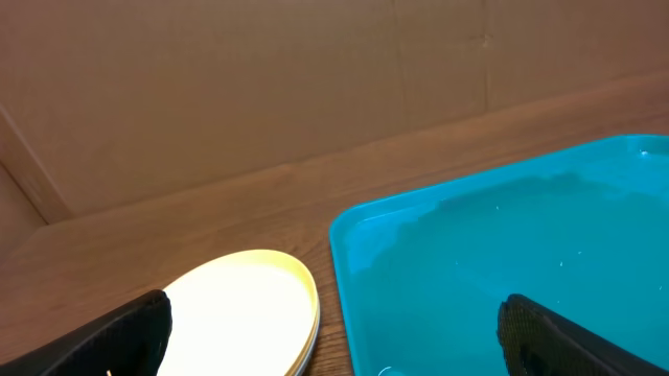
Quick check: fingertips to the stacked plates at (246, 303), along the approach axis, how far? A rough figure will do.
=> Close to 17 cm.
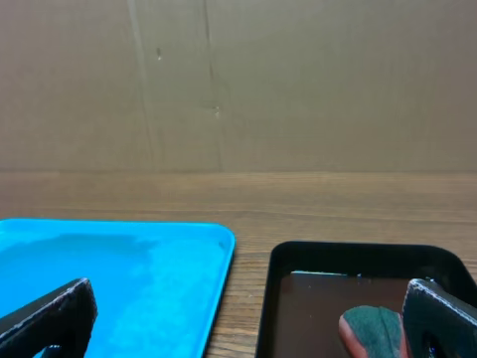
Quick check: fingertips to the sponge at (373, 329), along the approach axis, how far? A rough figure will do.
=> Close to 12 cm.
